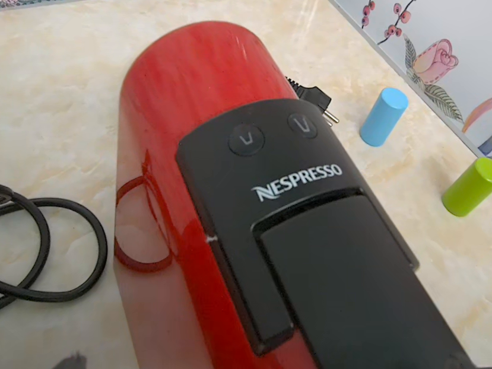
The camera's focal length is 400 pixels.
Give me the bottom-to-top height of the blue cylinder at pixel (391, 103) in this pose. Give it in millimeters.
57 mm.
